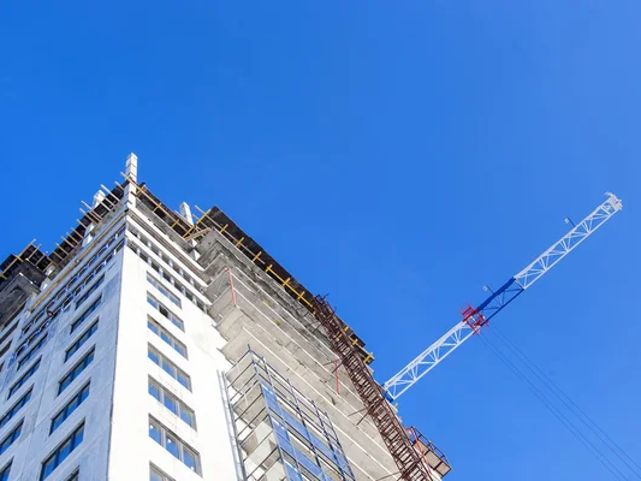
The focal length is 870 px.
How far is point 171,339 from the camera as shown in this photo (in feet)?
145

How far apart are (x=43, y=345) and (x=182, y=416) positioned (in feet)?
48.9

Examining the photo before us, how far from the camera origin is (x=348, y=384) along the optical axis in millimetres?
63820

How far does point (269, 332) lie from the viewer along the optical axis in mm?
55245

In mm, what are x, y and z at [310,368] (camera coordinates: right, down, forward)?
(-628, 8364, 57079)

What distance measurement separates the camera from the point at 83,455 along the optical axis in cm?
3184

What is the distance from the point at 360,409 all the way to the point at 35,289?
25.6 meters

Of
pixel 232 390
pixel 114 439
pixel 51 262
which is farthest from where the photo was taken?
pixel 51 262

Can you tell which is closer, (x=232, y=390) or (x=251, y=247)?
(x=232, y=390)

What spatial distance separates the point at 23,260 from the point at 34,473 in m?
37.0

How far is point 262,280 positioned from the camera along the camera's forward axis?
6702 centimetres

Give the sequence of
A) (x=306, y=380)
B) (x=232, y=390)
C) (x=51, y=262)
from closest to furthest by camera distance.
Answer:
(x=232, y=390), (x=306, y=380), (x=51, y=262)

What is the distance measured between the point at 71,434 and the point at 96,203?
43773 millimetres

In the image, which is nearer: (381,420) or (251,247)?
(381,420)

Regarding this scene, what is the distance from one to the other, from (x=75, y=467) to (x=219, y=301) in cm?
2342

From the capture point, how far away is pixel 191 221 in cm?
7374

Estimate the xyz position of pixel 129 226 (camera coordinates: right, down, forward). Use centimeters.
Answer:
(-1259, -91, 5774)

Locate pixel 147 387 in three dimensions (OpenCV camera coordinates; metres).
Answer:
(-7.19, 6.12, 36.40)

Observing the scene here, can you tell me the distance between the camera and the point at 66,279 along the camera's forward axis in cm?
5771

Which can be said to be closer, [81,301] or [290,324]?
[81,301]

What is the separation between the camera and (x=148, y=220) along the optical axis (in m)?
62.4

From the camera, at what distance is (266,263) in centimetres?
7590

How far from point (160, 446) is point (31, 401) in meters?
11.2
